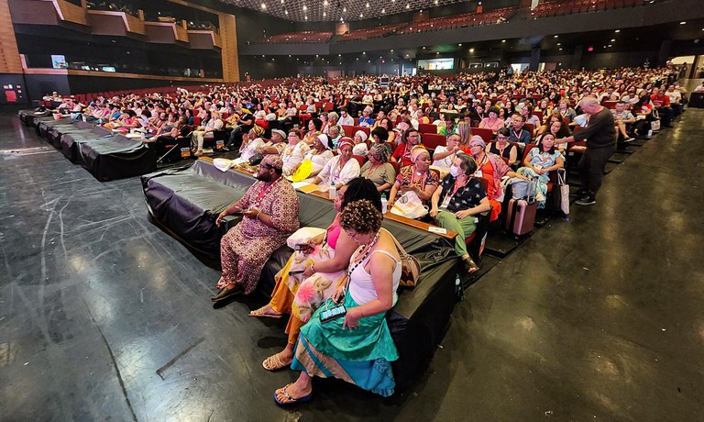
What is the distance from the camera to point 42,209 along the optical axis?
15.6ft

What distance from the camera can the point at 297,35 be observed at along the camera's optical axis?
108ft

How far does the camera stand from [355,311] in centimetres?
163

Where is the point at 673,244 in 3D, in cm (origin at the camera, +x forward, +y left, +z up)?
(343, -339, -35)

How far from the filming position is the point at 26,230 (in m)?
4.06

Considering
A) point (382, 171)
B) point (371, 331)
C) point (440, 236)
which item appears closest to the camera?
point (371, 331)

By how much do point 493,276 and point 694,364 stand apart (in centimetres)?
131

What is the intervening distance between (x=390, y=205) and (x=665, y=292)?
7.84ft

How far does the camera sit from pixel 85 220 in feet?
14.3

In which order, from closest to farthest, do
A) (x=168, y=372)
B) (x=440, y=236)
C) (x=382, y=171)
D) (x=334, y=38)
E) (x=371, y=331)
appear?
1. (x=371, y=331)
2. (x=168, y=372)
3. (x=440, y=236)
4. (x=382, y=171)
5. (x=334, y=38)

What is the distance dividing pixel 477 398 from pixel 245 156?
196 inches

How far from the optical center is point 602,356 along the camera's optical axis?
2.05m

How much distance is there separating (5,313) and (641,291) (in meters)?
5.12

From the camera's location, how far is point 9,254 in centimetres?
347

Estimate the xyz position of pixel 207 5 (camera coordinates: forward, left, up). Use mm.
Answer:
(25922, 11491, 16380)

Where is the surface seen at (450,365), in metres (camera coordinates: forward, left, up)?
(2.02, -0.61, -0.96)

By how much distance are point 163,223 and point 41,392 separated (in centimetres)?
241

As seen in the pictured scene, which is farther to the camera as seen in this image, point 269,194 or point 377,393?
point 269,194

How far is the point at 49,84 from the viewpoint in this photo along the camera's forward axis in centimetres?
1738

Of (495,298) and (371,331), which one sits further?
(495,298)

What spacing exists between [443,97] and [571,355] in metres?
11.7

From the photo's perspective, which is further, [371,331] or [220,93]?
[220,93]

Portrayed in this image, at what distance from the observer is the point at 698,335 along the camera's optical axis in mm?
2209
